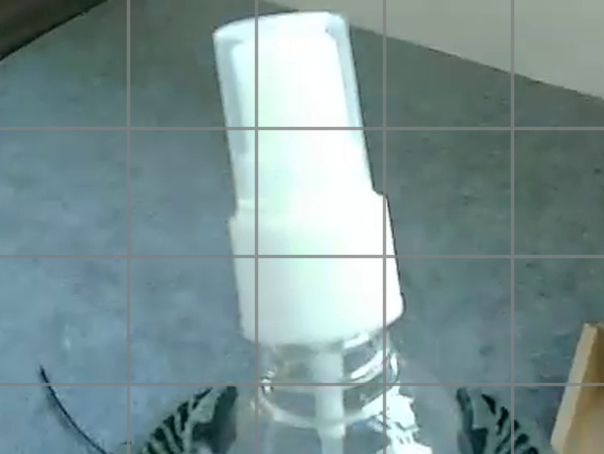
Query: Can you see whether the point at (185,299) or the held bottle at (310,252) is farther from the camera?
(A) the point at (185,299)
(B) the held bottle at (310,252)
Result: A
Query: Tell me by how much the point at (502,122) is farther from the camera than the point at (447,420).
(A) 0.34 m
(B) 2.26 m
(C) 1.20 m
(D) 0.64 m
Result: A
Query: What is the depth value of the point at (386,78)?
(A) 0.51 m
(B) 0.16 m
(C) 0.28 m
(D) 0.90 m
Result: A
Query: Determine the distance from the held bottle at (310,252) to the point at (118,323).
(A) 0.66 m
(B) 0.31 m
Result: B
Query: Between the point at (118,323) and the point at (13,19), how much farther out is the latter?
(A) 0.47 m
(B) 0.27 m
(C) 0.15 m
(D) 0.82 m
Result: B
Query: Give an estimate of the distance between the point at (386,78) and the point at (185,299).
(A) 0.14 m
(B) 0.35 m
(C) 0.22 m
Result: C
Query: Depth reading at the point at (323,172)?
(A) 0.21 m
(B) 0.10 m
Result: B
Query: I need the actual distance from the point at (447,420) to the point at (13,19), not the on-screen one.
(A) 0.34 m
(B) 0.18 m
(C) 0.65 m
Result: C
